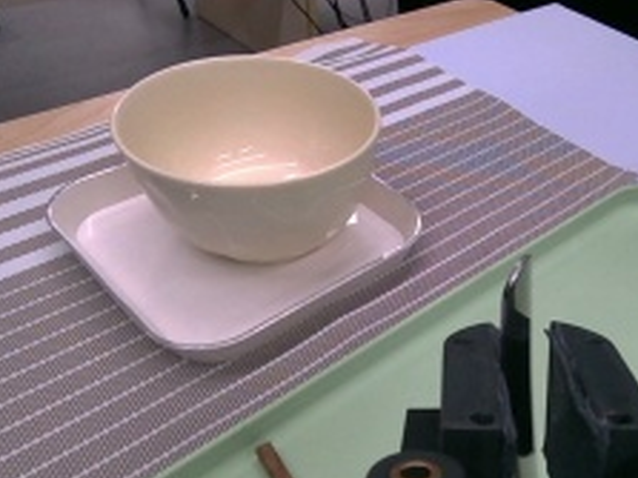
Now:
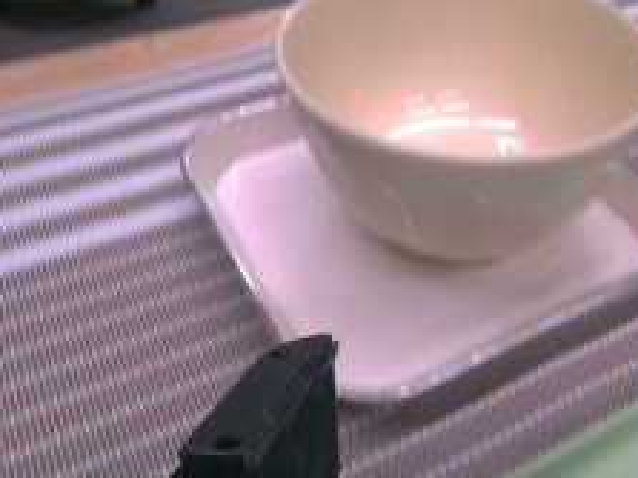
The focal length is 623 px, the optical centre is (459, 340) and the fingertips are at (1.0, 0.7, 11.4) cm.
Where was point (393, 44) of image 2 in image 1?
[199, 117]
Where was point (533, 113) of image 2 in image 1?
[306, 152]
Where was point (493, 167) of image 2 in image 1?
[280, 187]
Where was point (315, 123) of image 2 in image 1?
[150, 178]
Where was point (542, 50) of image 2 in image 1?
[305, 107]
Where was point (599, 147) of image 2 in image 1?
[346, 165]
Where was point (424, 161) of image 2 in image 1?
[233, 190]
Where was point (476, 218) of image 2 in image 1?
[277, 228]
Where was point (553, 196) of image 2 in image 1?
[327, 205]
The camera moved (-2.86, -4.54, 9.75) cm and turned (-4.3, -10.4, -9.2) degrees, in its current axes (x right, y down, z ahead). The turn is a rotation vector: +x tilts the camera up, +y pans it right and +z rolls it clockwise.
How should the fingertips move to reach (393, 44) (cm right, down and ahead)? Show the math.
Same point in image 1: (199, 117)
Lens distortion: small
Without the rotation = (199, 117) rotated by (4.3, 10.4, 9.2) degrees = (358, 47)
Disparity in x = 358 − 393 = -35 px
Pixels from centre = 358 − 459 = -101 px
Depth = (focal length × move right − pixels from centre × move ahead) / disparity = (623 × (-2.86) − (-101) × 9.75) / (-35) = (-1781.78 − (-984.75)) / (-35) = -797.03 / (-35) = 22.8 cm
Right of the camera = (x − centre x) × depth / focal length = (393 − 459) × 22.8 / 623 = -2.4 cm
Down from the camera = (y − centre y) × depth / focal length = (44 − 340) × 22.8 / 623 = -10.8 cm
Offset = (right, down, depth) − fingertips = (-2.4, -10.8, 22.8) − (1.0, 0.7, 11.4) = (-3.4, -11.5, 11.4) cm
Would the fingertips close on that exact spot? no
